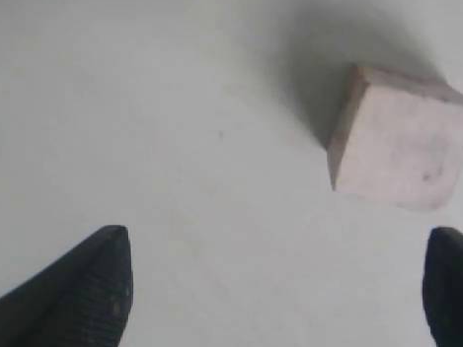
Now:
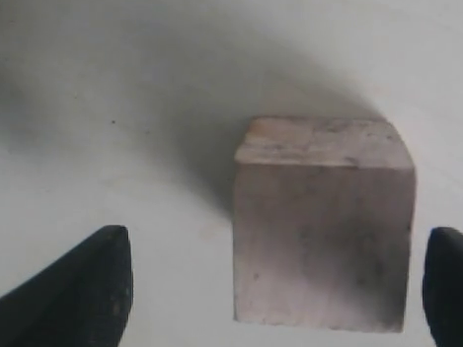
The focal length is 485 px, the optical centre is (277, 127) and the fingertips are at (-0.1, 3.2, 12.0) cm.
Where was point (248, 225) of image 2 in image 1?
[363, 127]
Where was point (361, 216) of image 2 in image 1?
[441, 134]
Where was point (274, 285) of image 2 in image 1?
[369, 169]
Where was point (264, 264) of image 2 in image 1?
[366, 154]
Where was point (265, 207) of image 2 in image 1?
[378, 117]
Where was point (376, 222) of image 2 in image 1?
[450, 140]
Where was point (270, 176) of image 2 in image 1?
[390, 97]
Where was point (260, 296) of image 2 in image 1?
[356, 175]
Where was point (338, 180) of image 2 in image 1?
[432, 108]
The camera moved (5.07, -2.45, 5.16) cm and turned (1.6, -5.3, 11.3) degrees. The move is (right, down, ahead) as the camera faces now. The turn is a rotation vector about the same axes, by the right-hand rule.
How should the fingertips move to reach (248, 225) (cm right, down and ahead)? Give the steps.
In image 1: (363, 127)
Lens distortion: small
Without the rotation = (363, 127) rotated by (-1.6, 5.3, -11.3) degrees = (410, 119)
Disparity in x = 410 - 248 = 162 px
Pixels from centre = 410 - 277 = 133 px
Depth = (focal length * move right - pixels from centre * move ahead) / disparity = (485 * 5.07 - 133 * 5.16) / 162 = (2458.95 - 686.28) / 162 = 1772.67 / 162 = 10.9 cm
Right of the camera = (x - centre x) * depth / focal length = (248 - 277) * 10.9 / 485 = -0.7 cm
Down from the camera = (y - centre y) * depth / focal length = (225 - 127) * 10.9 / 485 = 2.2 cm
From the fingertips = (right, down, depth) - fingertips = (-0.7, 2.2, 10.9) - (-0.1, 3.2, 12.0) = (-0.6, -1.0, -1.1) cm
Would the fingertips close on that exact spot? maybe
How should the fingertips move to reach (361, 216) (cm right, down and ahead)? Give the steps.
In image 1: (441, 134)
Lens distortion: small
Without the rotation = (441, 134) rotated by (-1.6, 5.3, -11.3) degrees = (492, 110)
Disparity in x = 492 - 361 = 131 px
Pixels from centre = 492 - 277 = 215 px
Depth = (focal length * move right - pixels from centre * move ahead) / disparity = (485 * 5.07 - 215 * 5.16) / 131 = (2458.95 - 1109.4) / 131 = 1349.55 / 131 = 10.3 cm
Right of the camera = (x - centre x) * depth / focal length = (361 - 277) * 10.3 / 485 = 1.8 cm
Down from the camera = (y - centre y) * depth / focal length = (216 - 127) * 10.3 / 485 = 1.9 cm
From the fingertips = (right, down, depth) - fingertips = (1.8, 1.9, 10.3) - (-0.1, 3.2, 12.0) = (1.9, -1.3, -1.7) cm
Would the fingertips close on that exact spot? no
